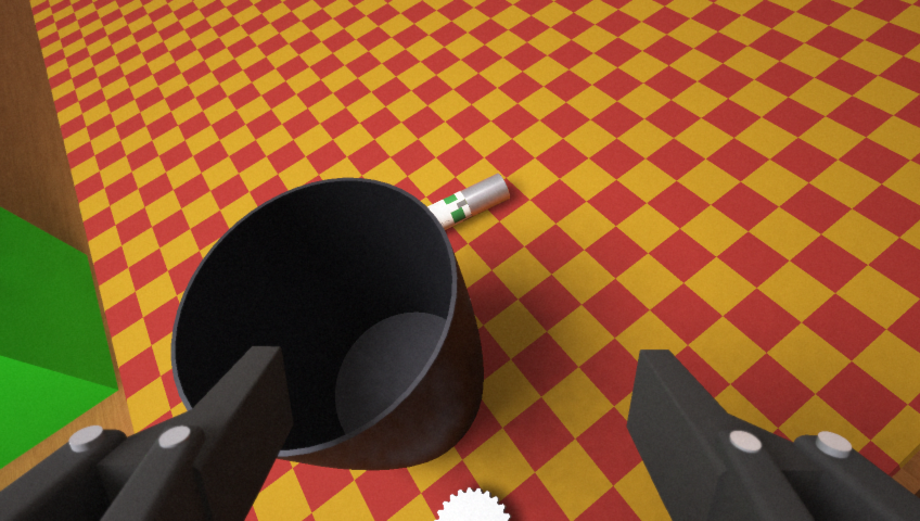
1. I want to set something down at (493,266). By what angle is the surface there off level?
0°
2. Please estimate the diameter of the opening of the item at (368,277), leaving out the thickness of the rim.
10 centimeters
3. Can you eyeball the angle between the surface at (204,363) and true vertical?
0°
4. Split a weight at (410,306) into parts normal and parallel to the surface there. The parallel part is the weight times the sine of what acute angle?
81°
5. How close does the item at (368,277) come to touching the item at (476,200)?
4 centimeters
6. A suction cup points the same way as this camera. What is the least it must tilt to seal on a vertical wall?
59°
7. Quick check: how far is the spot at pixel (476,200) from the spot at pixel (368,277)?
9 centimeters
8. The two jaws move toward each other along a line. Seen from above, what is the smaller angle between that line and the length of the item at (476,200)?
25°
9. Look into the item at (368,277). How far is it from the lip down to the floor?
11 centimeters
